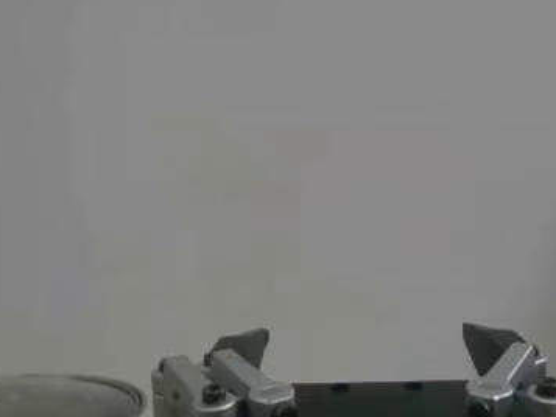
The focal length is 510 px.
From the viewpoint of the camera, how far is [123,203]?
2.145 feet

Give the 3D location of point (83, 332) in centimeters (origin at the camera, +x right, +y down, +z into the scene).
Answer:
(-22.8, 14.8, 64.4)

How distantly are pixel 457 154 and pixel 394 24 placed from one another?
18.5 cm

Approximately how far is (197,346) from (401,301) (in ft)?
0.84

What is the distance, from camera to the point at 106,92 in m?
0.66

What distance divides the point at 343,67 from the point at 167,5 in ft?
0.74

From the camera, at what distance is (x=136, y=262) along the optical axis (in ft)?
2.12

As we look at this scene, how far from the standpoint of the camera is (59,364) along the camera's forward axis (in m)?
0.64

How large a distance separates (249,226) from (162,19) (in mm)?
273

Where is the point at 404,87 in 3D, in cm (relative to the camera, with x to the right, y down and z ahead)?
(16.1, -15.3, 64.2)

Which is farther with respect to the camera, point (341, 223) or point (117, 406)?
point (341, 223)

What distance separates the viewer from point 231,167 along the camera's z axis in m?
0.65

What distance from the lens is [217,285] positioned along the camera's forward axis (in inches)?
25.29

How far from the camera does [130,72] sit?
0.65 meters

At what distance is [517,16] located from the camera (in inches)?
25.49

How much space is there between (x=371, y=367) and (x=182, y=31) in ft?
1.55

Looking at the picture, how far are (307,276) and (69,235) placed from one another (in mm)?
289

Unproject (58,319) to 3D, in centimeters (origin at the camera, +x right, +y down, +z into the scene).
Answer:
(-25.7, 13.3, 64.6)

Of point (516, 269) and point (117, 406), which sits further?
point (516, 269)

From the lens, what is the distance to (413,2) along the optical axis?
65.1 centimetres

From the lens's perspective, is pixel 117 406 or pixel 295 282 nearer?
pixel 117 406
